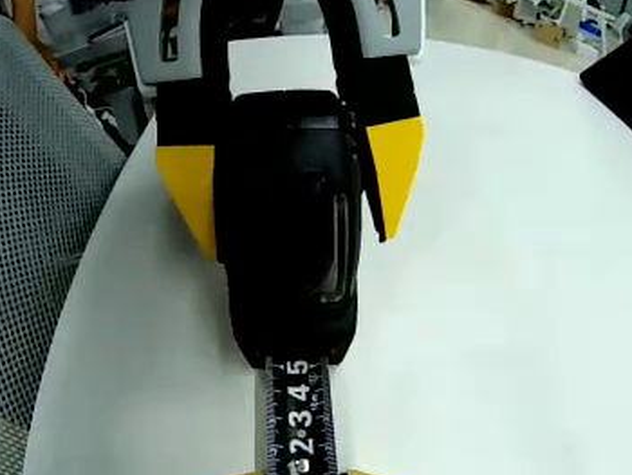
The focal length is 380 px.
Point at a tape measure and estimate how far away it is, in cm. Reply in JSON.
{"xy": [298, 412], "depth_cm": 12.8}
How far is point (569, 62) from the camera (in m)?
2.366
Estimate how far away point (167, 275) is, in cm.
18.0
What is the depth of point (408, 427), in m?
0.136
